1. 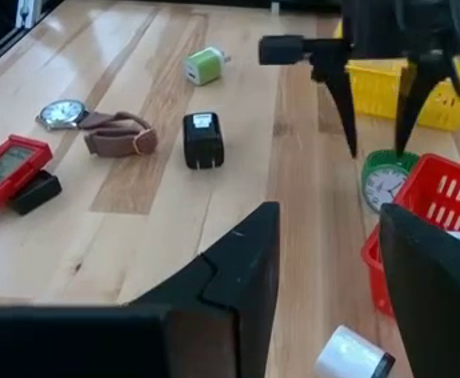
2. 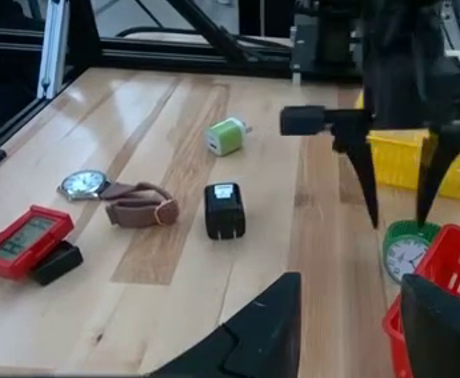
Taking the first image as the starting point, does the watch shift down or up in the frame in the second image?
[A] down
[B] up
[A] down
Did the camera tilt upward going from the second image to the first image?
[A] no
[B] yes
[A] no
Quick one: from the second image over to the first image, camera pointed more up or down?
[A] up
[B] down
[B] down
